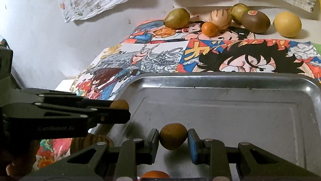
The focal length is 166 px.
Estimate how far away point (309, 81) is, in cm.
16.3
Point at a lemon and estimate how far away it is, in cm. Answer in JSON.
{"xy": [287, 24], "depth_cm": 24.9}
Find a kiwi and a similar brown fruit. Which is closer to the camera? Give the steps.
Kiwi: pixel (256, 22), depth ≈ 28.7 cm
Similar brown fruit: pixel (173, 136), depth ≈ 13.9 cm
Compare the depths: 13.9 < 28.7
Answer: similar brown fruit
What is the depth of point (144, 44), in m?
0.41
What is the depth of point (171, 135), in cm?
13.9
